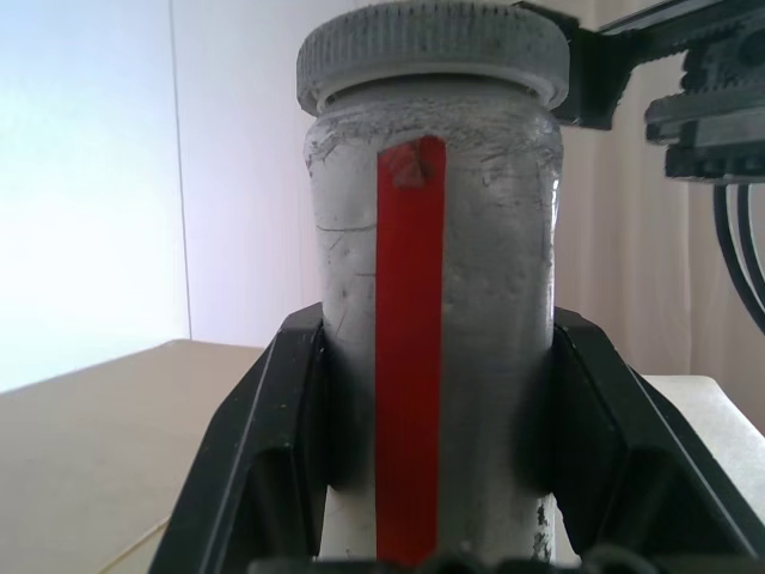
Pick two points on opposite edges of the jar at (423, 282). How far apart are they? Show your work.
Real span ≈ 3.6 cm
Endpoints: (322, 282), (552, 282)
Span in pixels = 552 - 322 = 230 px
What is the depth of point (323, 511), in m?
0.07
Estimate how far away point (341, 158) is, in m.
0.07
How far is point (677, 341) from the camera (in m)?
0.85
